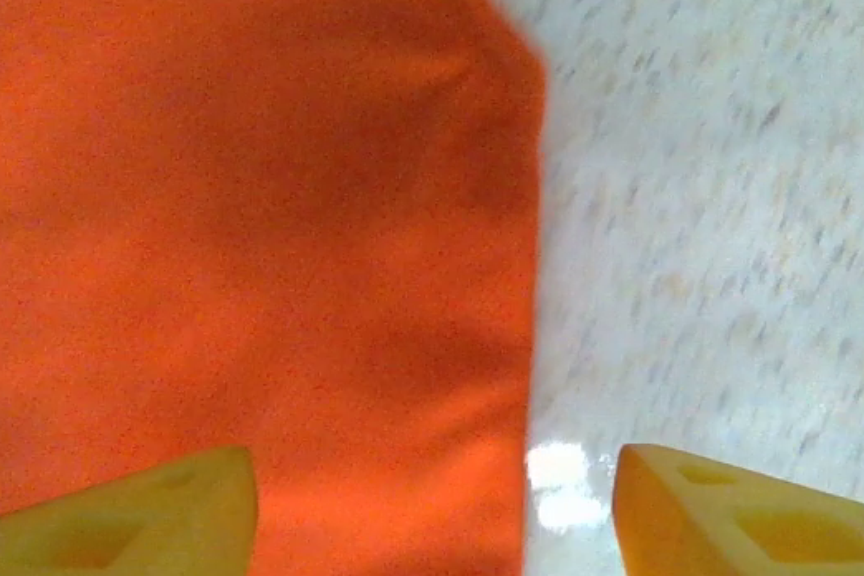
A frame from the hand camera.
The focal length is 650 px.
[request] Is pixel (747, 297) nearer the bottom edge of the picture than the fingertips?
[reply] no
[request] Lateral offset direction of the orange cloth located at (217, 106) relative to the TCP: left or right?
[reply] left
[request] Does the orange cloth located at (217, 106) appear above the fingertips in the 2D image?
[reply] yes
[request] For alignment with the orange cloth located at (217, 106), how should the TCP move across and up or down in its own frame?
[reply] left by 4.7 centimetres; up by 3.5 centimetres
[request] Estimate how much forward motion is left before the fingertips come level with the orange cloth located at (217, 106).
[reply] 7.1 centimetres
